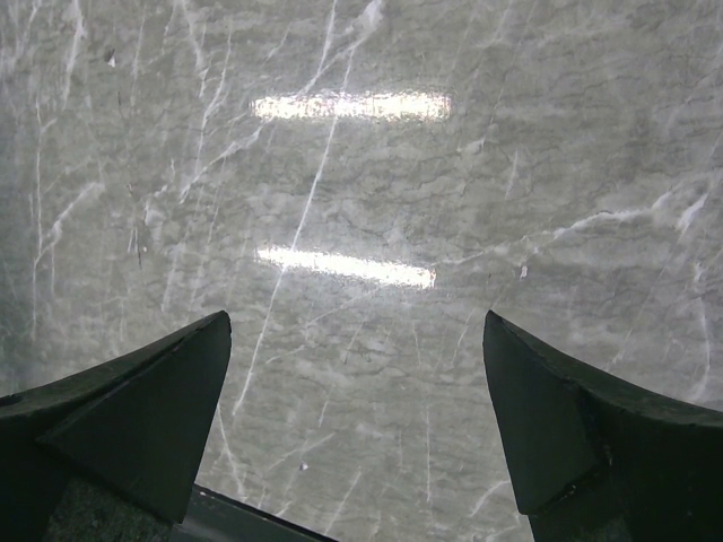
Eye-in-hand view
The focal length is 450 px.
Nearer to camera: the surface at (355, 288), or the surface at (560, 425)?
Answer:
surface at (560, 425)
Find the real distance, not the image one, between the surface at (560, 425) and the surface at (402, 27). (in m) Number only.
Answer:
0.254
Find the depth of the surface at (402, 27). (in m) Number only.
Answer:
0.268
